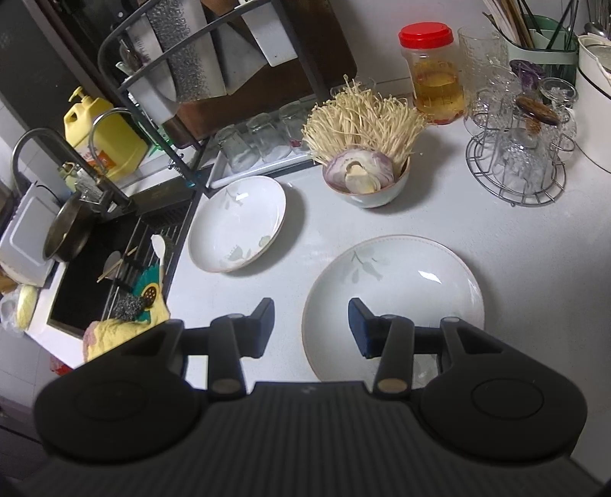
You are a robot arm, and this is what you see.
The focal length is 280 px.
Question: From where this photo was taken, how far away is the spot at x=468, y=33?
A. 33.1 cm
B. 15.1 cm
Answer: A. 33.1 cm

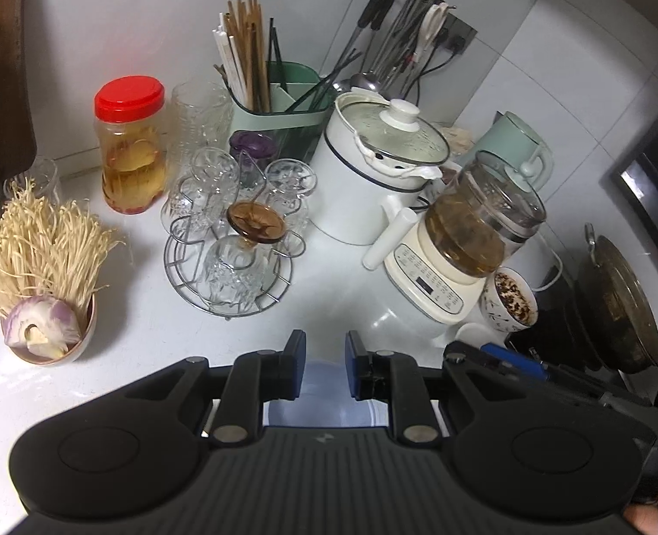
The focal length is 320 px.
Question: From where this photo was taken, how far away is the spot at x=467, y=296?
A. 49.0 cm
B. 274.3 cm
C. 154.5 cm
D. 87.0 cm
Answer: A. 49.0 cm

